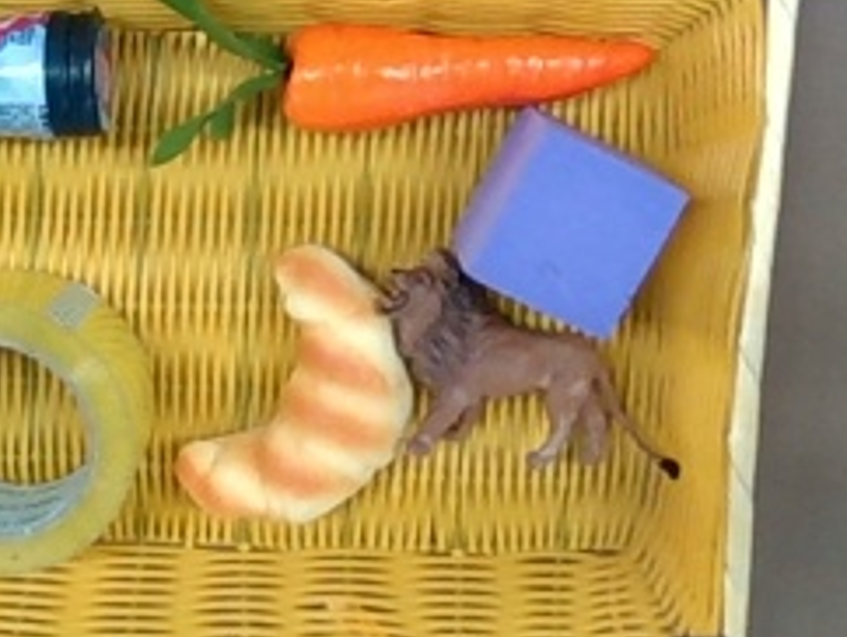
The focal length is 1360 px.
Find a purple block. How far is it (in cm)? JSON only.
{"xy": [565, 225], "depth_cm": 48.6}
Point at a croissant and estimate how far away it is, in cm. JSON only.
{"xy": [295, 467], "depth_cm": 52.9}
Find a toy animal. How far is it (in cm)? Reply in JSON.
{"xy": [467, 348], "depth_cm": 52.5}
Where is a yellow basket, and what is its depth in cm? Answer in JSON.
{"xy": [481, 582], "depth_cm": 55.2}
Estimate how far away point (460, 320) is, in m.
0.523
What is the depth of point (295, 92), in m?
0.506
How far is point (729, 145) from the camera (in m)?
0.500
